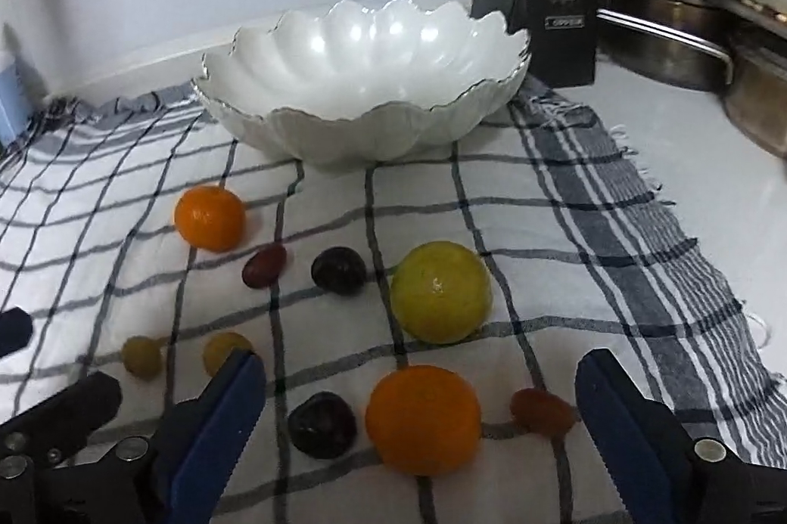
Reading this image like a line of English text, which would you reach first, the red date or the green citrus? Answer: the red date
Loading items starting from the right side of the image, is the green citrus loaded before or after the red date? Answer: before
